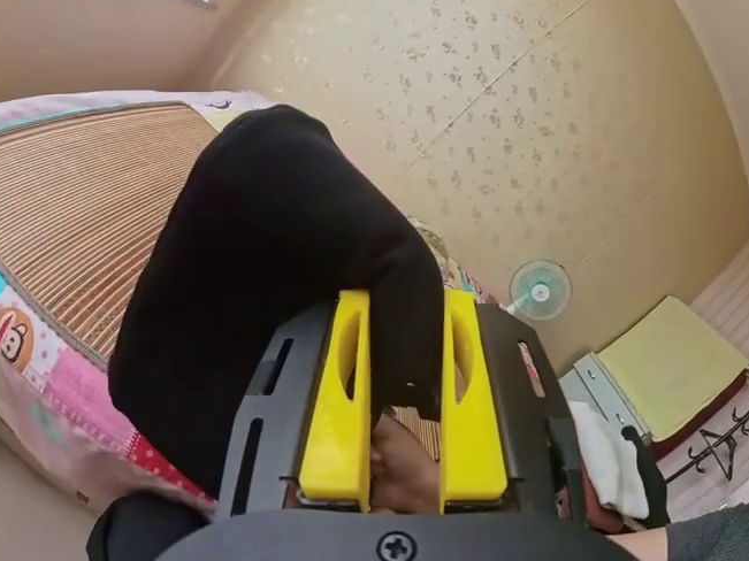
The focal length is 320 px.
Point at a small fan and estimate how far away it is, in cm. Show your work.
Position in the image: (540, 291)
Endpoints: (511, 284), (570, 296)
Span in pixels = √((570 − 511)² + (296 − 284)²) = 60 px
Actual span ≈ 35.6 cm
Distance = focal length × actual span ÷ span in pixels = 320 × 35.6 ÷ 60 = 189.9 cm
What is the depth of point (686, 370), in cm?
186.0
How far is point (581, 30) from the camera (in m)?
1.350
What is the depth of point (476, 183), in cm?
180.2
